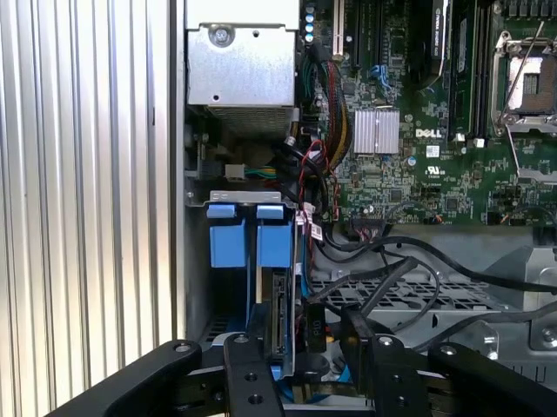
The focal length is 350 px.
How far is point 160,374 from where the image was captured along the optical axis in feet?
0.29

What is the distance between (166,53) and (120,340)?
316 mm

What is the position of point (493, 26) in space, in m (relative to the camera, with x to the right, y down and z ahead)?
(0.212, -0.183, 0.334)

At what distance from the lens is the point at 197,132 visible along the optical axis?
22.7 cm

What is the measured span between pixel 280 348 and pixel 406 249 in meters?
0.20

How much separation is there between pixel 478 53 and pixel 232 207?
0.29 m

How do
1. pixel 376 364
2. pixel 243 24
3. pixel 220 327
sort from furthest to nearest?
pixel 220 327
pixel 243 24
pixel 376 364

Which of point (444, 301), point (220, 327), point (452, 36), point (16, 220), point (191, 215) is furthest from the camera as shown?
point (16, 220)

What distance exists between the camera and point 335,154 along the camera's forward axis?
287 millimetres

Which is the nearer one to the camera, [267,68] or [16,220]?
[267,68]

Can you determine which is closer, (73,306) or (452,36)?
(452,36)

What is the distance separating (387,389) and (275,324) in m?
0.15

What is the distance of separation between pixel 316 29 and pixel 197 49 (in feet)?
0.59

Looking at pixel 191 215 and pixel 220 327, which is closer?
pixel 191 215

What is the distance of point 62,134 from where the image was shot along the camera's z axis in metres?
0.36

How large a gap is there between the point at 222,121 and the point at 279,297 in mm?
128

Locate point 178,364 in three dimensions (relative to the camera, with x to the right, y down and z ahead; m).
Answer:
(-0.027, 0.042, 0.095)

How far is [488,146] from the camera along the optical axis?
0.34 metres

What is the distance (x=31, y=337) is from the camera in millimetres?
375

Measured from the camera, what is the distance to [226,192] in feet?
0.71

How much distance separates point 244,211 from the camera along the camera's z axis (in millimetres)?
223

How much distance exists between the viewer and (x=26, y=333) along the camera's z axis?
37.5 centimetres

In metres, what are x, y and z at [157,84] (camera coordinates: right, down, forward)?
(-0.128, -0.136, 0.363)
